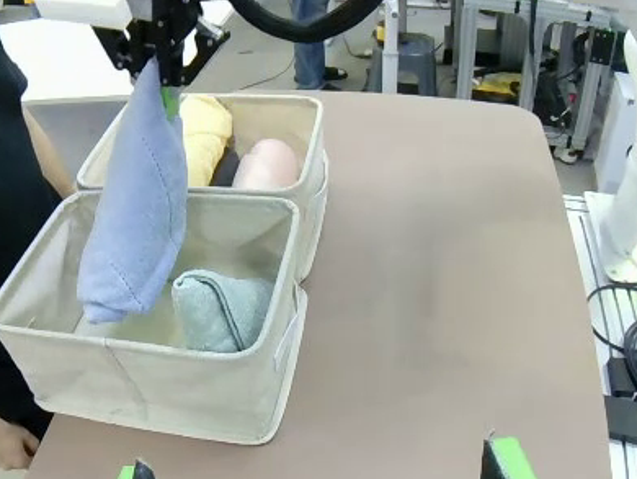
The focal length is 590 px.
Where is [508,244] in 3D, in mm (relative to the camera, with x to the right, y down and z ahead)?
(259, 3, 776)

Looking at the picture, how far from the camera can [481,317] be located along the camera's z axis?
680mm

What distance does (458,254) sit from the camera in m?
0.76

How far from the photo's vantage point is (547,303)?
2.284 ft

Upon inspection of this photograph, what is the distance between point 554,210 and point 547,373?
0.30m

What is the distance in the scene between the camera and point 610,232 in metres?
0.97

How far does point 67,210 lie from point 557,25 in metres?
2.54

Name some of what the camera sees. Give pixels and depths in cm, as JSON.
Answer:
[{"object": "pink towel", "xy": [265, 164], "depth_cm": 78.2}]

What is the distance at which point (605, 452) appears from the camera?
0.54 m

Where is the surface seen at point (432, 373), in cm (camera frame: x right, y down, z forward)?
(12.5, 14.3, 62.1)

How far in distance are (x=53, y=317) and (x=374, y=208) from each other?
0.46 metres

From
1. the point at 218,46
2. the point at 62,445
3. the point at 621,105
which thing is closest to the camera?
the point at 218,46

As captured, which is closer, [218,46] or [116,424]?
[218,46]

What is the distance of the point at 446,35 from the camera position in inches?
113.69

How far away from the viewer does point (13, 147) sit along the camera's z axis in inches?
27.40

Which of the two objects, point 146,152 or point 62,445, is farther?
point 62,445

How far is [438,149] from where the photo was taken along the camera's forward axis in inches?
37.42

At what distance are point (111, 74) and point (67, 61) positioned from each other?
19.4 cm
